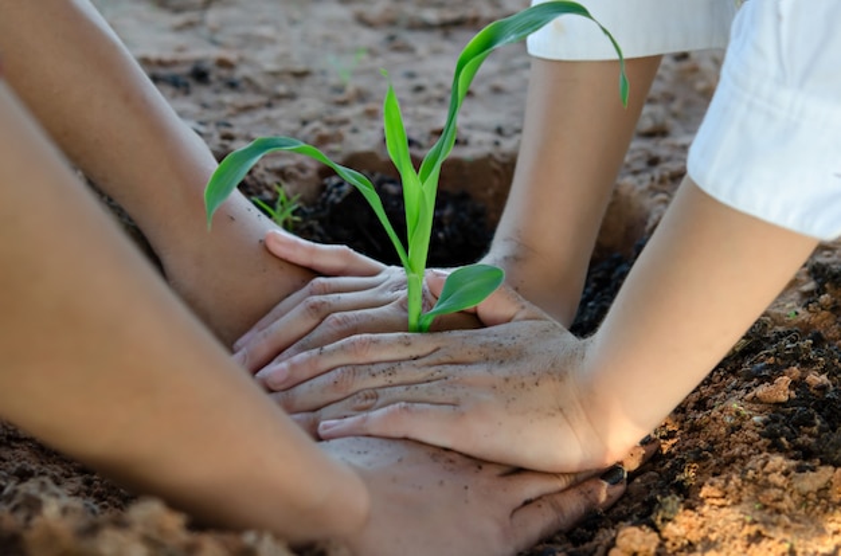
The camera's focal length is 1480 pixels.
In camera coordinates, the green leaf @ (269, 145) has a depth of 70.9cm.
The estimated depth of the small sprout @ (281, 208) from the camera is 93.5cm.
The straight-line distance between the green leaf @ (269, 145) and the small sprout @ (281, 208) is 22.8cm.
